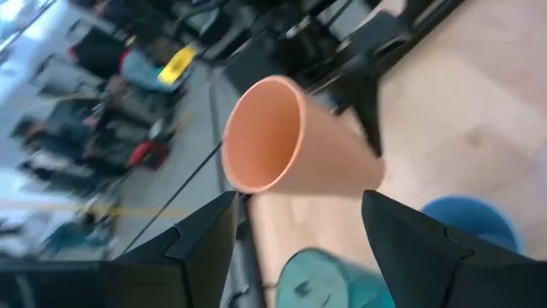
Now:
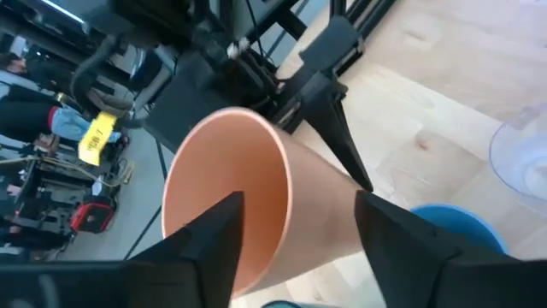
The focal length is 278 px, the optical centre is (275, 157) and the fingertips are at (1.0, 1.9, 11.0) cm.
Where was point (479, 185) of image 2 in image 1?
[524, 185]
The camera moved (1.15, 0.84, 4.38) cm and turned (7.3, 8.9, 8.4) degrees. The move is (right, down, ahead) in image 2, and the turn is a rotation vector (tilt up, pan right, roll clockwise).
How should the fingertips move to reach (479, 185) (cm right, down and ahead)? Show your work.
Match in image 1: (524, 185)
Lens distortion: small, but the shift is too small to rely on once the turn is undone
Depth by eye ~ 28.1 cm
Right of the camera ~ 20.9 cm
Down from the camera ~ 2.9 cm
Offset = (right, down, depth) - fingertips = (20.9, 2.9, 28.1) - (1.0, 1.9, 11.0) = (19.9, 1.0, 17.1) cm
If I closed now, would that point be between the fingertips? no
